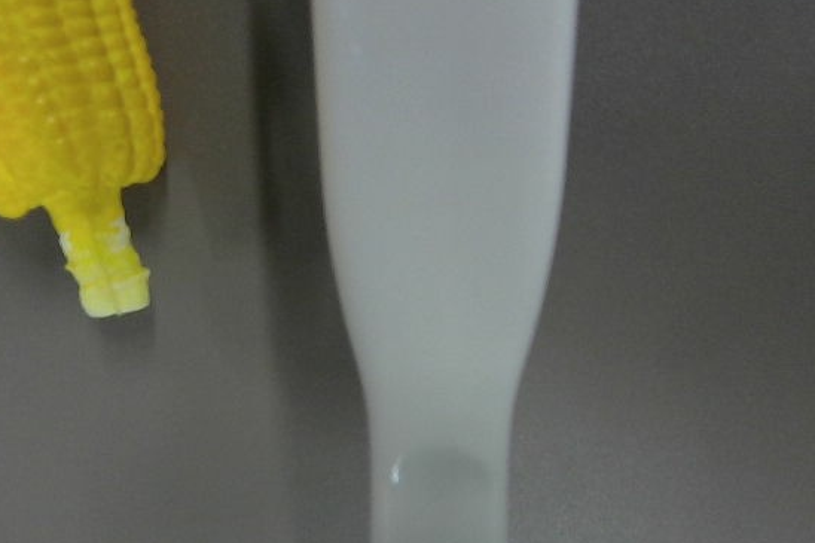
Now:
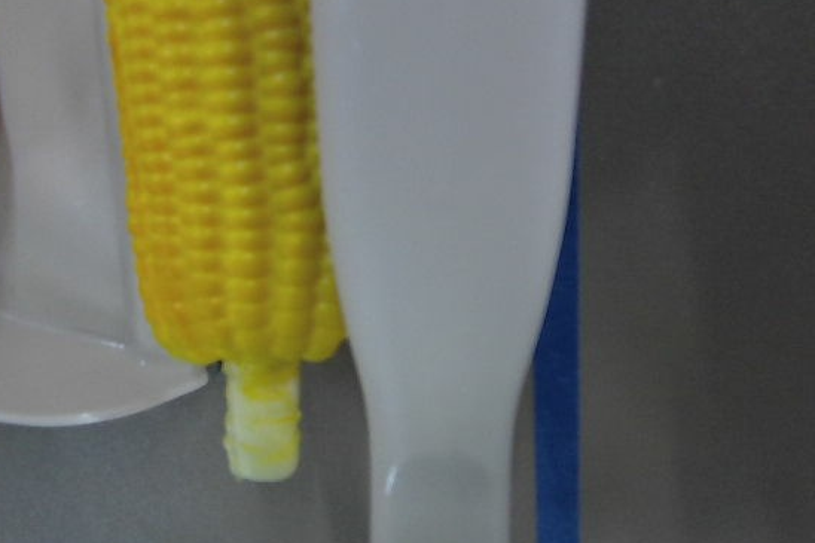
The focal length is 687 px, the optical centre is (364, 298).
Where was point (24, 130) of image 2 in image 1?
out of view
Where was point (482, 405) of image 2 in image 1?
moved
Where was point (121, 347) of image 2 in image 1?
out of view
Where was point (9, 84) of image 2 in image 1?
out of view
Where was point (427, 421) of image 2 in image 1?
moved
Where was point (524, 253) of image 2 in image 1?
moved
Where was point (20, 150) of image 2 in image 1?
out of view
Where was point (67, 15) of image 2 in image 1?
out of view
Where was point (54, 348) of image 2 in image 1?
out of view
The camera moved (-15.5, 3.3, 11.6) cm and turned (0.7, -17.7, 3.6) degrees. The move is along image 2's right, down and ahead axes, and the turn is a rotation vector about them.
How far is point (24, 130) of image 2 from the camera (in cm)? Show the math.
Same point in image 1: out of view, so can't triangulate
Depth by eye ≈ 18.6 cm
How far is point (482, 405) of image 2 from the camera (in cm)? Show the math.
Same point in image 1: it moved, so can't triangulate
Depth by eye ≈ 10.0 cm
